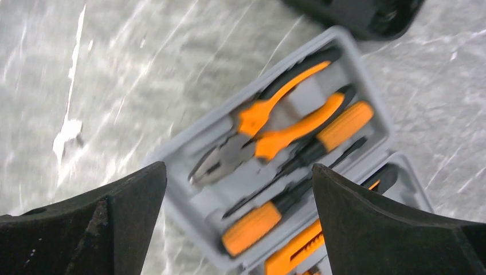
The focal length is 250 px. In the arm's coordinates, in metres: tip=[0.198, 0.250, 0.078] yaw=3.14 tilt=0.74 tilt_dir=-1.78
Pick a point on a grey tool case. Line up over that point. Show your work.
Grey tool case: at (196, 205)
Going straight down, the gripper lands at: (228, 149)
Error right in the image ≈ -0.027 m
Error up in the image ≈ -0.053 m
Image right, in the arm's axes = (cos(yaw), sin(yaw)) = (cos(3.14), sin(3.14)) = (-1.000, 0.002)
Image up, in the arm's axes = (-sin(yaw), cos(yaw)) = (-0.002, -1.000)
Move = error right × image right + error up × image up = -0.027 × (-1.000, 0.002) + (-0.053) × (-0.002, -1.000) = (0.027, 0.053) m
Goal = tip + move = (0.198, 0.250) + (0.027, 0.053) = (0.225, 0.303) m
Distance to move = √(0.027² + 0.053²) = 0.059 m
Lined up before the move (within 0.02 m)? 0.059 ≥ 0.02, so no
